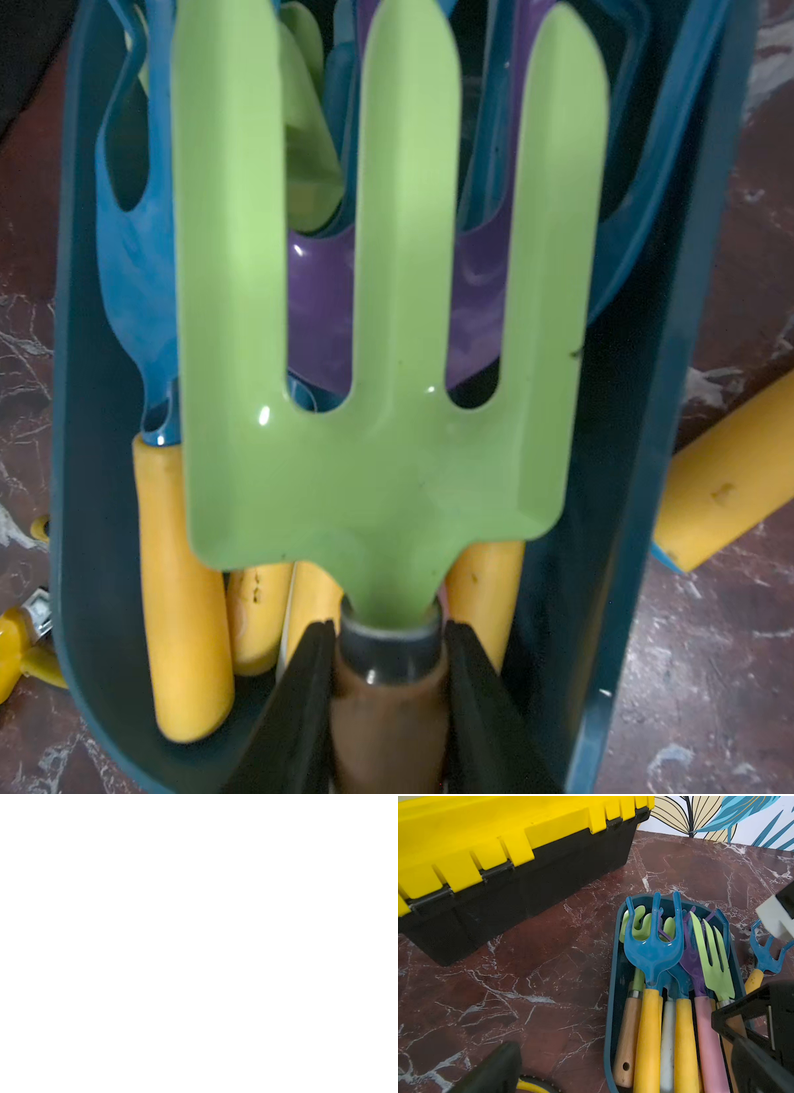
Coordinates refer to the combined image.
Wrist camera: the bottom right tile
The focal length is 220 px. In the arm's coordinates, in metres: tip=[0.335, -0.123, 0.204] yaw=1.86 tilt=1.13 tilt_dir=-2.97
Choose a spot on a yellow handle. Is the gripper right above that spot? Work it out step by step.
Yellow handle: at (763, 955)
Spot straight below the gripper: (583, 1083)
Gap right in the picture ≈ 0.277 m
Gap up in the picture ≈ 0.170 m
Picture right, in the arm's axes = (cos(yaw), sin(yaw)) = (cos(1.86), sin(1.86)) = (-0.285, 0.958)
Picture up, in the arm's axes = (-sin(yaw), cos(yaw)) = (-0.958, -0.285)
Move = gap right · picture right + gap up · picture up = 0.277 · (-0.285, 0.958) + 0.170 · (-0.958, -0.285) = (-0.242, 0.217) m
Goal = tip + move = (0.335, -0.123) + (-0.242, 0.217) = (0.093, 0.094) m
Distance to move = √((-0.242)² + 0.217²) = 0.325 m
Lined up (within 0.02 m)? 0.325 ≥ 0.02, so no
